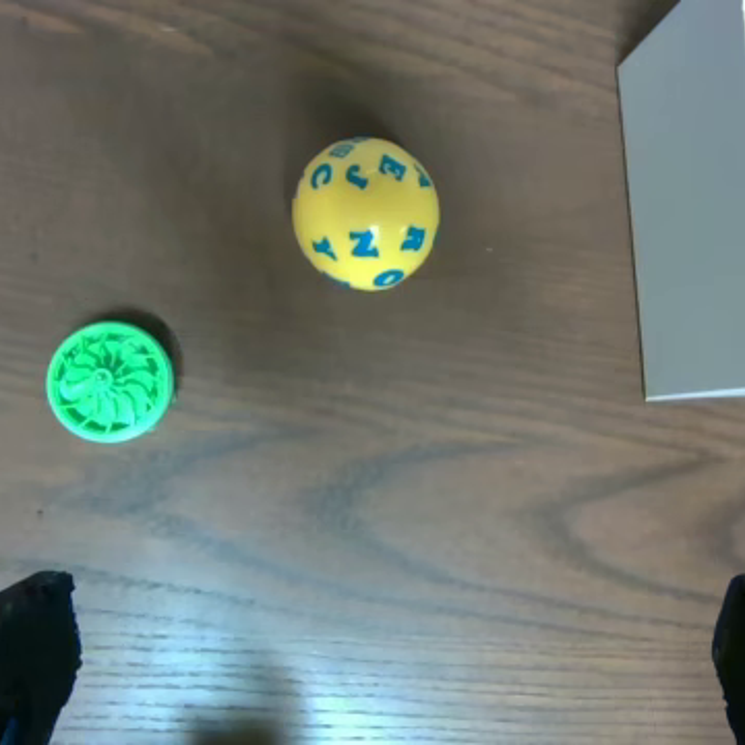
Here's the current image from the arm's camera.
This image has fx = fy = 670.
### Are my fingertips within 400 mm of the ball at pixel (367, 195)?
Yes.

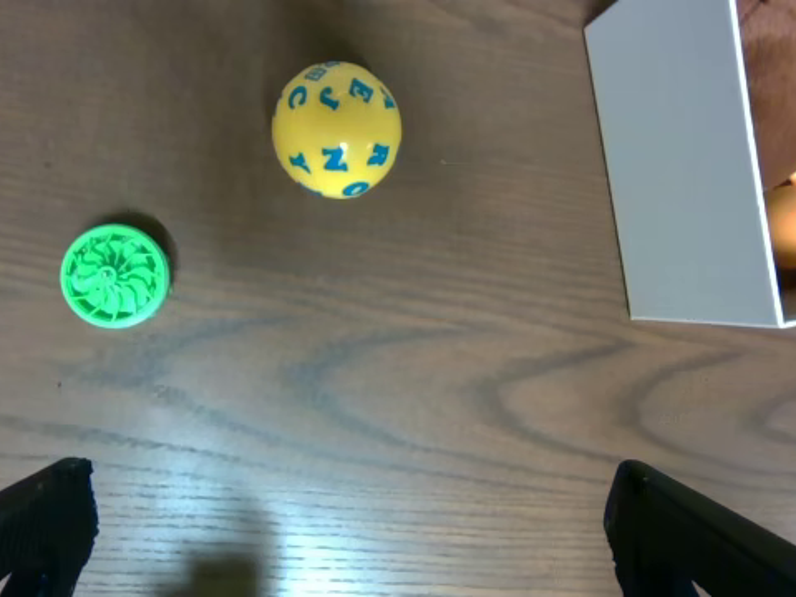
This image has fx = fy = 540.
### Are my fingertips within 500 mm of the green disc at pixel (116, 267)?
Yes.

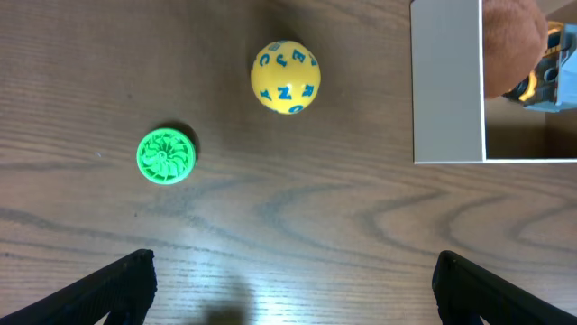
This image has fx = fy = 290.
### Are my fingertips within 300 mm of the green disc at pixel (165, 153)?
Yes.

